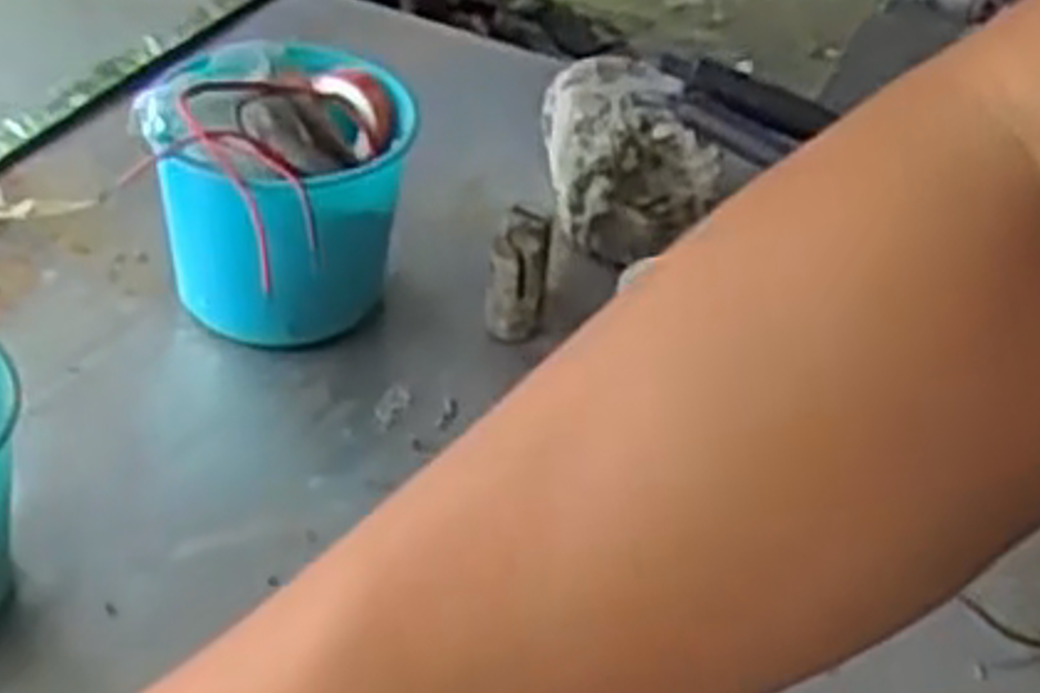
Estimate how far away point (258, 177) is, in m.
0.776
